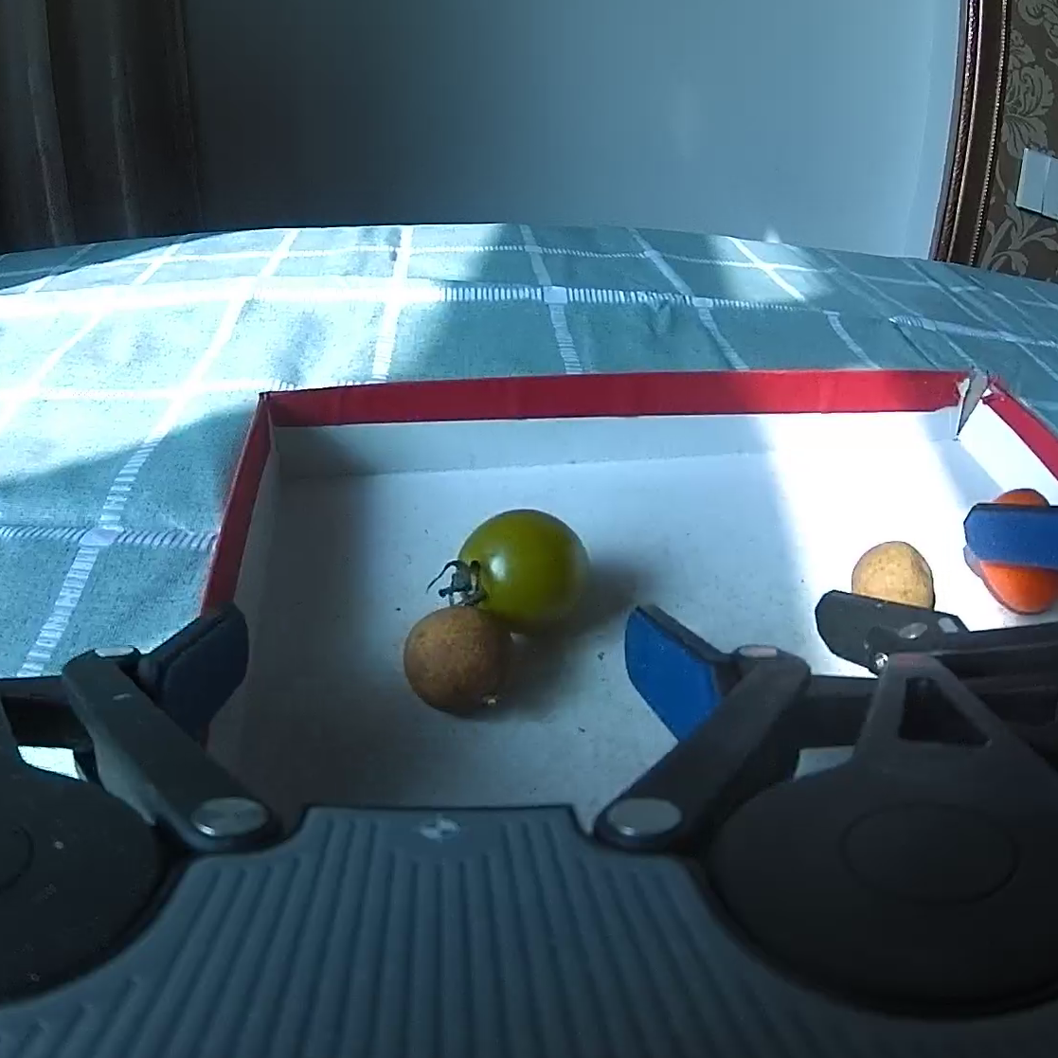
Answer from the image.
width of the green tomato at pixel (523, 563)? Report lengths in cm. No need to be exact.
3 cm
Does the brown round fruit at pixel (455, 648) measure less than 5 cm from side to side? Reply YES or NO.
YES
